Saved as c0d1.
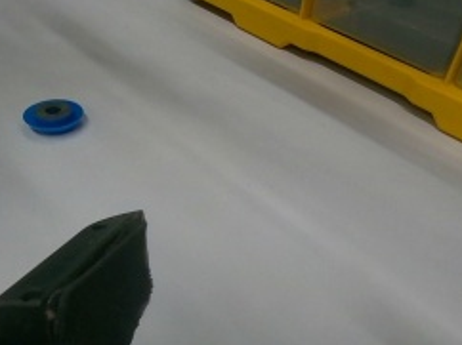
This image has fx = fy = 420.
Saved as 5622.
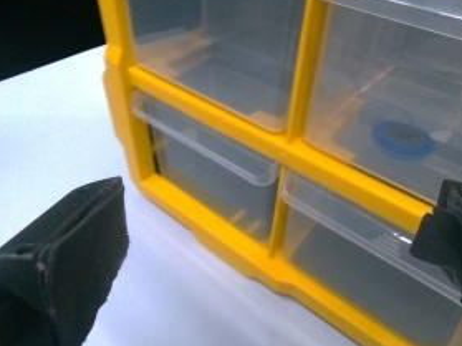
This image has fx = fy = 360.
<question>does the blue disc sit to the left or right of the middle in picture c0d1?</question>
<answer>Left.</answer>
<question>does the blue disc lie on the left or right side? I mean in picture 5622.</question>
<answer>Right.</answer>
